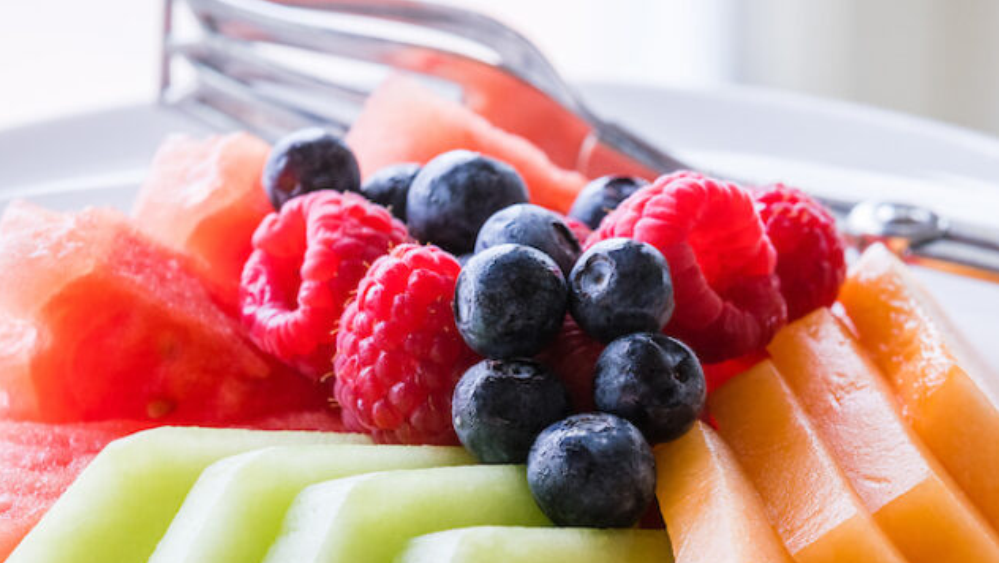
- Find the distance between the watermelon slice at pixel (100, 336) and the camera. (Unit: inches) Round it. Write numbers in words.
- thirteen inches
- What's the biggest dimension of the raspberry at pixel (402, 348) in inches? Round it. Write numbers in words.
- one inch
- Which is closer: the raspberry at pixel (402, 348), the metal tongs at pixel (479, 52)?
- the raspberry
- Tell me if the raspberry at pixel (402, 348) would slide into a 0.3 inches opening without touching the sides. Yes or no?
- no
